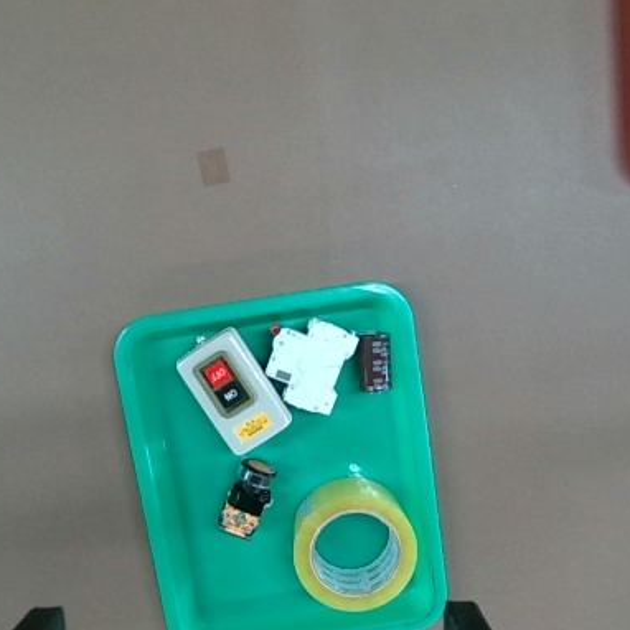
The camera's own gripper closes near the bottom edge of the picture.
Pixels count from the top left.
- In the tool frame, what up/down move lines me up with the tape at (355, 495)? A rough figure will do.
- 8 cm down
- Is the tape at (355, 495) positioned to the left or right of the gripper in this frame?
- right
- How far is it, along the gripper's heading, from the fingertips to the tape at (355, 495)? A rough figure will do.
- 39 cm
